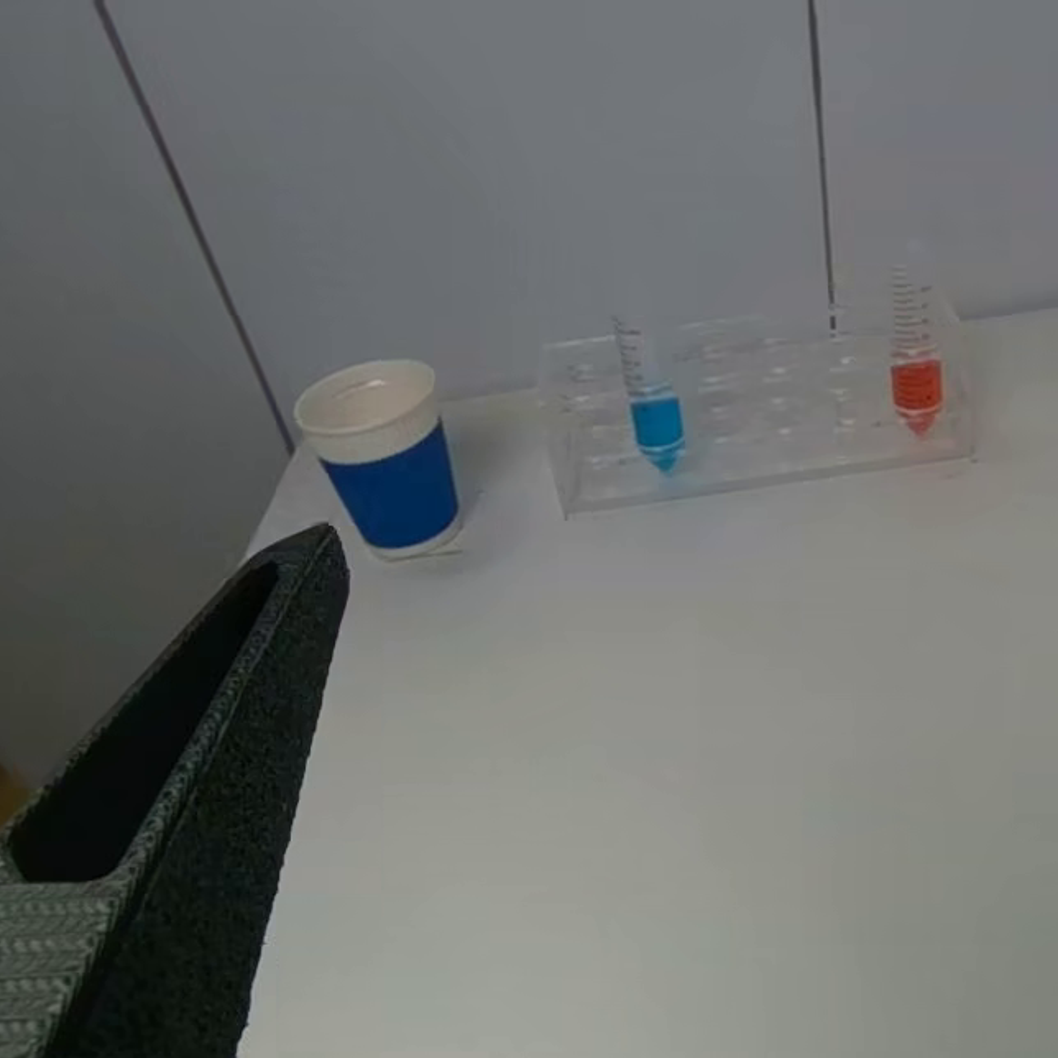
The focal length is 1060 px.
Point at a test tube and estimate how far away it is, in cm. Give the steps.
Location: (656, 408)
Opposite edges: (639, 330), (667, 470)
Size in pixels = √((667 − 639)² + (470 − 330)²) = 143 px
True size ≈ 8.2 cm
Distance from the camera = focal length × true size / size in pixels = 1060 × 8.2 / 143 = 60.8 cm
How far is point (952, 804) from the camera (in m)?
0.420
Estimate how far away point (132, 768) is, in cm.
8.5
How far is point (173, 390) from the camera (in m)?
0.796
